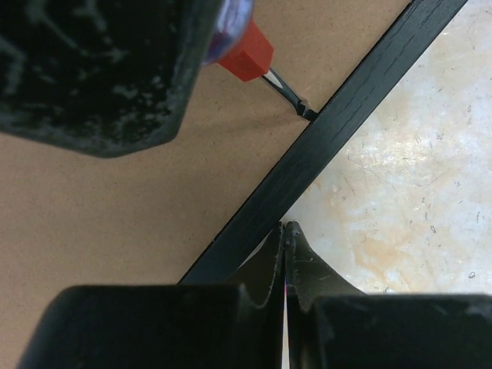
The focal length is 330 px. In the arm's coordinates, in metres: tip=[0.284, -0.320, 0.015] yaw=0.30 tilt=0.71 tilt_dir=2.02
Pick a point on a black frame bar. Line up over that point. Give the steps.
Black frame bar: at (426, 15)
Spot straight below the gripper: (286, 227)
Gap right in the picture ≈ 0.055 m
Gap up in the picture ≈ 0.089 m
Picture right, in the arm's axes = (cos(yaw), sin(yaw)) = (cos(0.30), sin(0.30)) = (0.955, 0.296)
Picture up, in the arm's axes = (-sin(yaw), cos(yaw)) = (-0.296, 0.955)
Move = gap right · picture right + gap up · picture up = 0.055 · (0.955, 0.296) + 0.089 · (-0.296, 0.955) = (0.026, 0.101) m
New position = tip + move = (0.284, -0.320) + (0.026, 0.101) = (0.310, -0.219) m
Distance to move = √(0.026² + 0.101²) = 0.104 m
Already lined up (within 0.02 m)? 0.104 ≥ 0.02, so no
